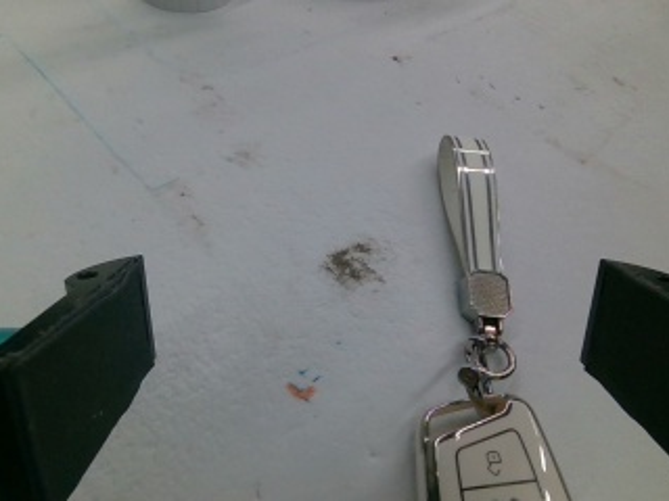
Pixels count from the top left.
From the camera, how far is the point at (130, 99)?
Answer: 0.219 metres
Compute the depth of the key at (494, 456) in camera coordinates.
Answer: 0.126 metres
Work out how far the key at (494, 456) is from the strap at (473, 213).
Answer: 0.091 metres
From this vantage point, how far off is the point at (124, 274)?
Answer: 0.084 metres
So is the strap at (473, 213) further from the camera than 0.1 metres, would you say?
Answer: yep
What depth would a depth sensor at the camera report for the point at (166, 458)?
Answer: 0.128 metres
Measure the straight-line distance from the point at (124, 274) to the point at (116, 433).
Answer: 0.071 metres
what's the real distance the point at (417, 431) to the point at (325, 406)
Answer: 0.029 metres
